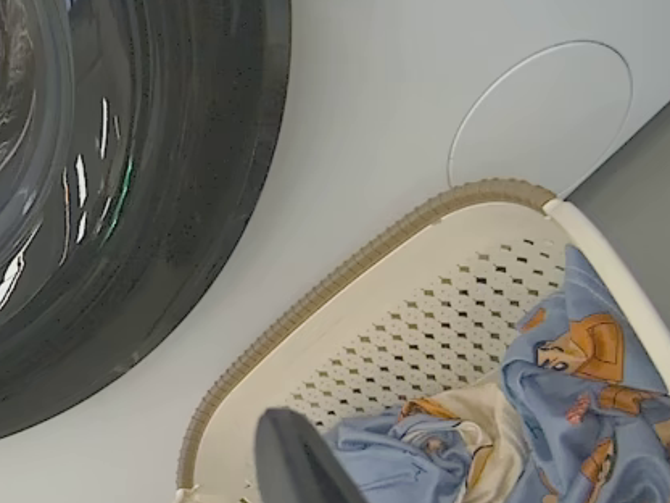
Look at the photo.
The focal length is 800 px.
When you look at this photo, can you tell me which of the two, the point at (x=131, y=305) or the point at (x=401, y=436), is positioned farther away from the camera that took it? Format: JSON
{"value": "point at (x=401, y=436)"}
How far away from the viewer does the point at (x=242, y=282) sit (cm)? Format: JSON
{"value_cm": 51.5}
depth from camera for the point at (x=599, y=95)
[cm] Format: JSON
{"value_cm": 53.1}
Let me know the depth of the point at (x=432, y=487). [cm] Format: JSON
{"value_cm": 47.3}
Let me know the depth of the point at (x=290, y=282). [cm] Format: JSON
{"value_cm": 53.0}
